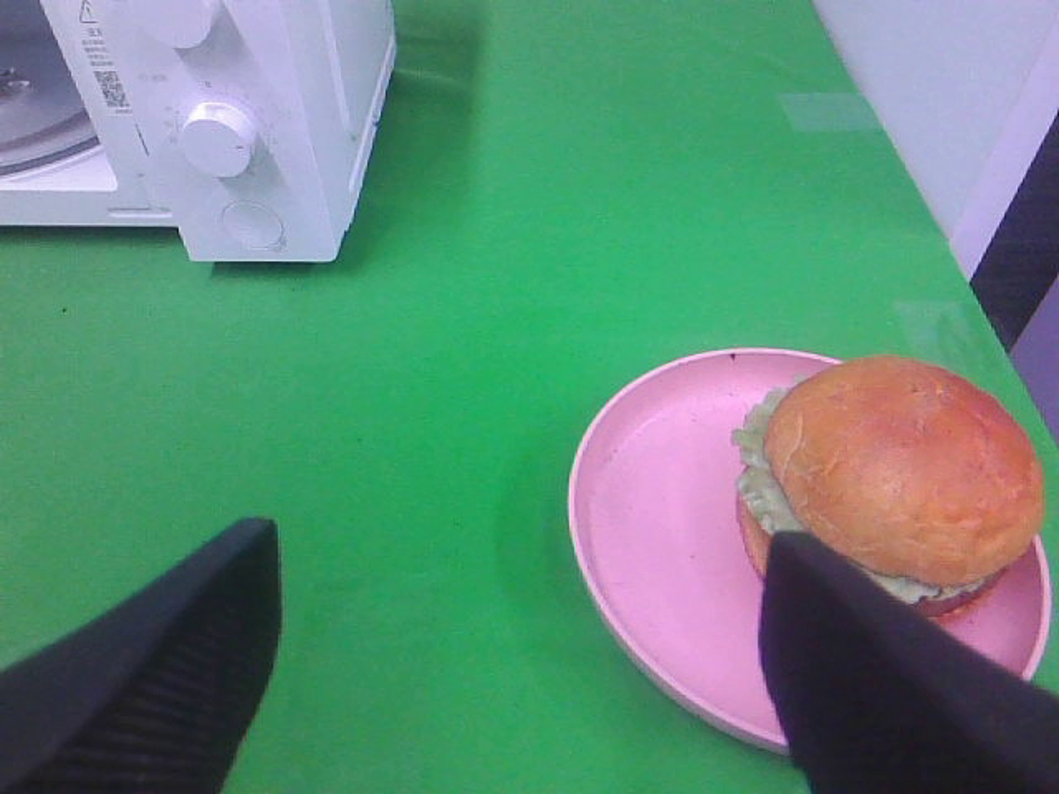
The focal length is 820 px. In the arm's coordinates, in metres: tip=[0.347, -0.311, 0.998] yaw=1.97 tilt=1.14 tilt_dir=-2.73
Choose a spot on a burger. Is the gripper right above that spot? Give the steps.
Burger: pixel (894, 470)
Going straight down, the gripper lands: below the image
Gap right in the image ≈ 0.142 m
Gap up in the image ≈ 0.133 m
Image right, in the arm's axes = (cos(yaw), sin(yaw)) = (cos(1.97), sin(1.97)) = (-0.389, 0.921)
Image up, in the arm's axes = (-sin(yaw), cos(yaw)) = (-0.921, -0.389)
Move = gap right × image right + gap up × image up = 0.142 × (-0.389, 0.921) + 0.133 × (-0.921, -0.389) = (-0.178, 0.079) m
New position = tip + move = (0.347, -0.311) + (-0.178, 0.079) = (0.169, -0.232) m
Length of the move = √((-0.178)² + 0.079²) = 0.195 m
Lined up (within 0.02 m)? 0.195 ≥ 0.02, so no
